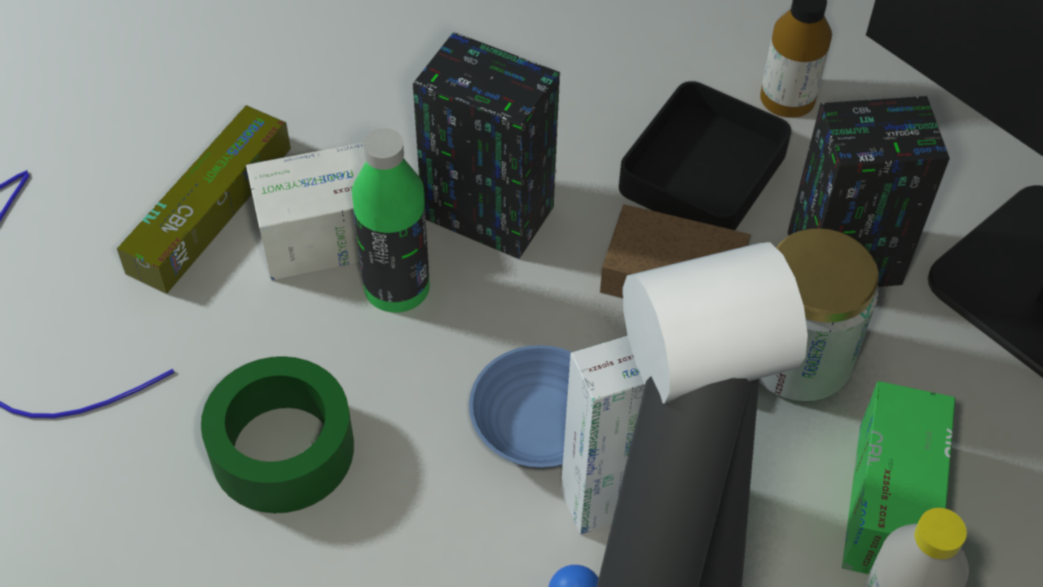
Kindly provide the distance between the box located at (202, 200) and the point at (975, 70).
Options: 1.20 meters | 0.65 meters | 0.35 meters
0.65 meters

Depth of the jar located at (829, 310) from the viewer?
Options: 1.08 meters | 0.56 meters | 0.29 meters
1.08 meters

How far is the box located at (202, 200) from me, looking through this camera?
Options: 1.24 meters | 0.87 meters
1.24 meters

